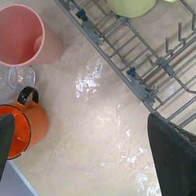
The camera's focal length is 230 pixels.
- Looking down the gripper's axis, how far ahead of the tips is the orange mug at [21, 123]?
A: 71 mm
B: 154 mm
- B
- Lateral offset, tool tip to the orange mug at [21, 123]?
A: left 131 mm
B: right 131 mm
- A
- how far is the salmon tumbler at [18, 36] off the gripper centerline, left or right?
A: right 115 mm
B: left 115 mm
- B
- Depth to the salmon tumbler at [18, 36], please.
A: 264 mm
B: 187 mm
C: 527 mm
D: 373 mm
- D
